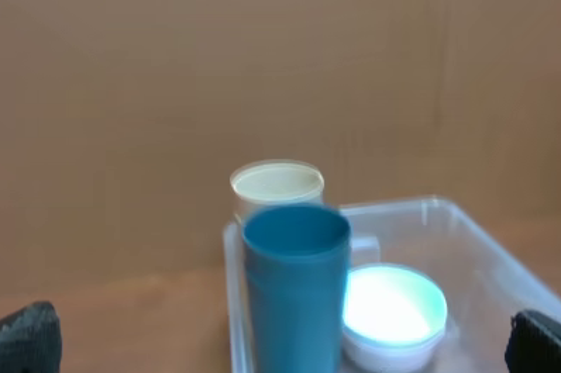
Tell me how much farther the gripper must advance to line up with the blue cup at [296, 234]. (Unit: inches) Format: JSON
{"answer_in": 10.5}
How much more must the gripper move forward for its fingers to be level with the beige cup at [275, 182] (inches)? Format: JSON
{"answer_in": 14.0}
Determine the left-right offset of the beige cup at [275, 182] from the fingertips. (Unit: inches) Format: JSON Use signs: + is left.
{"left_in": 0.5}
